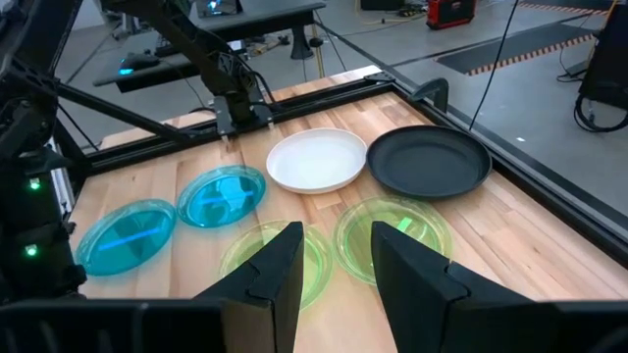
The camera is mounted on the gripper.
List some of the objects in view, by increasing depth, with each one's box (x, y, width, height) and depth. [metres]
1. green transparent plate: [220, 221, 113, 89], 0.419 m
2. green transparent plate: [333, 197, 118, 87], 0.437 m
3. blue transparent plate: [76, 199, 100, 77], 0.504 m
4. blue transparent plate: [178, 166, 88, 62], 0.552 m
5. black plate: [367, 126, 125, 73], 0.553 m
6. white plate: [266, 128, 101, 66], 0.597 m
7. black computer mouse: [120, 52, 40, 23], 1.016 m

